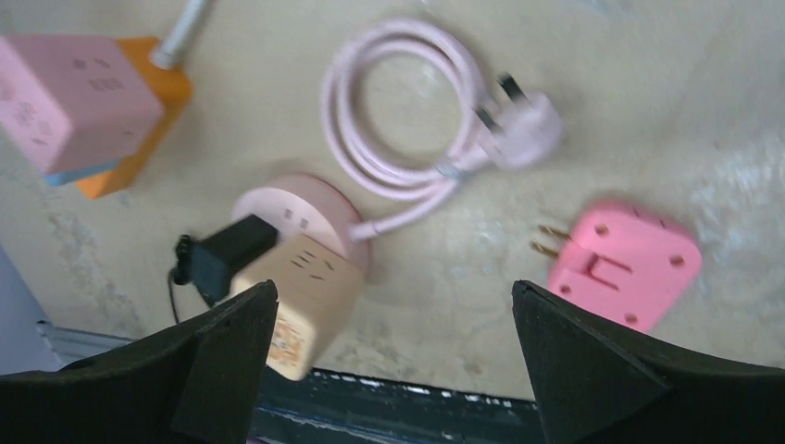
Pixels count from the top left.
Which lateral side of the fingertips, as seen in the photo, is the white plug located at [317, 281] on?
left

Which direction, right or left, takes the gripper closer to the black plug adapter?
left

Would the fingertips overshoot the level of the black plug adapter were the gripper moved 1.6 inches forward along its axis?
no

